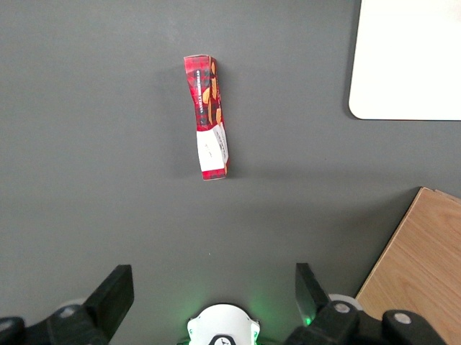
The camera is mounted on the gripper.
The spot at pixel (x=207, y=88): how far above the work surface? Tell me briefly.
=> It's 9.7 cm up.
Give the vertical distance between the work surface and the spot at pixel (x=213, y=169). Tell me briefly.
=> Its height is 8.2 cm.
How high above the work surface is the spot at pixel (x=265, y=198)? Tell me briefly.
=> Its height is 0.0 cm.
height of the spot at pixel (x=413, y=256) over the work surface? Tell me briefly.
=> It's 8.8 cm up.
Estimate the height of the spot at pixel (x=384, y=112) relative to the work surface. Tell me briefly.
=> Its height is 0.0 cm.
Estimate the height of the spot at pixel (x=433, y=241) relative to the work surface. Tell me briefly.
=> It's 10.7 cm up.
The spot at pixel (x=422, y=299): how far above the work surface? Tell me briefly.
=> Its height is 15.7 cm.
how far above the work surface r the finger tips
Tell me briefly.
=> The tips are 44.1 cm up.
